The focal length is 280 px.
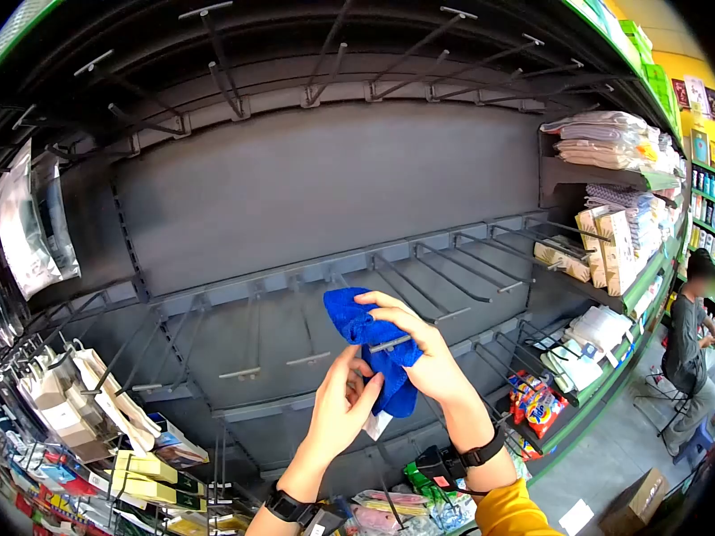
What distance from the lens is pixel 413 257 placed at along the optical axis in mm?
478

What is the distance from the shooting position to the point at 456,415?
0.799ft

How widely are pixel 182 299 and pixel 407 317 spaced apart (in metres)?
0.36

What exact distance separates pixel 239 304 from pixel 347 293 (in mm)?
250

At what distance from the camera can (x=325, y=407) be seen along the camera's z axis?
25.9 centimetres

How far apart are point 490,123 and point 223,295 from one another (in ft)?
2.01

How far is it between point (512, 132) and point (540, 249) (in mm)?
313

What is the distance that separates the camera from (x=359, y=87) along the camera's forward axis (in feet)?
1.14

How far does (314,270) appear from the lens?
0.43m

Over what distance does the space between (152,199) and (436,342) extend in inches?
18.03

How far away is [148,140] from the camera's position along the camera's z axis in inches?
11.05

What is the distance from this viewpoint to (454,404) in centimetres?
24.1

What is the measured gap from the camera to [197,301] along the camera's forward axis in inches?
15.33

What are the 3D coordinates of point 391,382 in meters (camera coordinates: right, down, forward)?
(0.036, 0.117, 0.264)

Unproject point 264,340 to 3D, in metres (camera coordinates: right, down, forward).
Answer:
(-0.167, 0.131, 0.465)

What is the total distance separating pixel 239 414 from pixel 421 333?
0.49 meters

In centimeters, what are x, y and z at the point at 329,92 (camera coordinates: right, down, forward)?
(-3.7, -25.5, 34.1)

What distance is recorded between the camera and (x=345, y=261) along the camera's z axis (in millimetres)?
446
